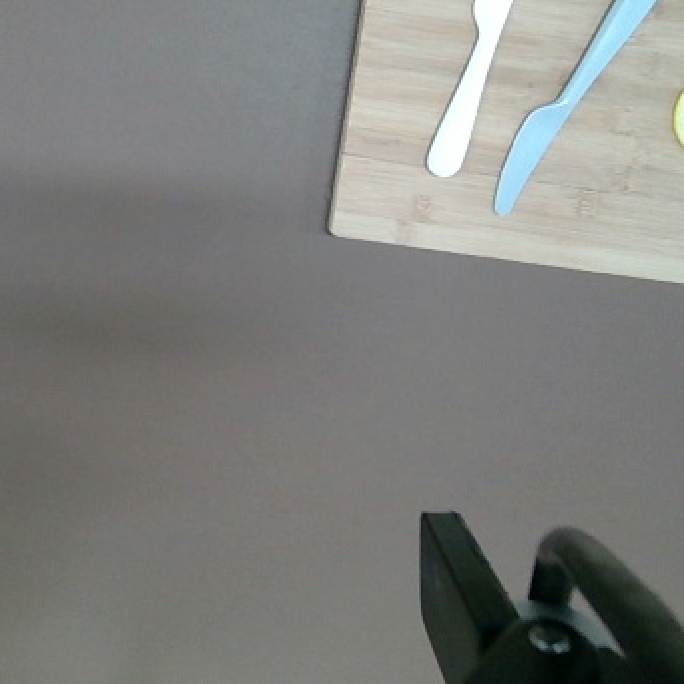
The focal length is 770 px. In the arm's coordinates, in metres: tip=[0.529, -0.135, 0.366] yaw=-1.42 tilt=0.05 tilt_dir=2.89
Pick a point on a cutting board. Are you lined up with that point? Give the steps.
Cutting board: pixel (621, 202)
Spot straight below the gripper: (231, 245)
Error right in the image ≈ 0.260 m
Error up in the image ≈ 0.027 m
Image right, in the arm's axes = (cos(yaw), sin(yaw)) = (cos(-1.42), sin(-1.42)) = (0.150, -0.989)
Image up, in the arm's axes = (-sin(yaw), cos(yaw)) = (0.989, 0.150)
Move = error right × image right + error up × image up = 0.260 × (0.150, -0.989) + 0.027 × (0.989, 0.150) = (0.066, -0.253) m
Target = tip + move = (0.529, -0.135) + (0.066, -0.253) = (0.595, -0.388) m
Distance to move = √(0.066² + (-0.253)²) = 0.261 m
Lined up (within 0.02 m)? 0.261 ≥ 0.02, so no
